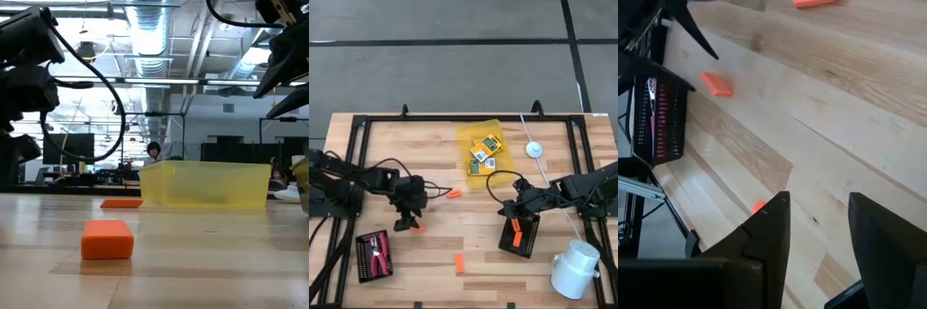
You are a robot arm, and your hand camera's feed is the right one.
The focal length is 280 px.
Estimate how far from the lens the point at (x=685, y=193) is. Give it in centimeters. 49.8
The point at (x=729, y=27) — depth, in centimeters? 37.0
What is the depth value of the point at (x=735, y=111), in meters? 0.365
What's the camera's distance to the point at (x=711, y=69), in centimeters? 41.3
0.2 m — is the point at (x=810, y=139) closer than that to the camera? no
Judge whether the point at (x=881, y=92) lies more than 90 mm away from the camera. yes
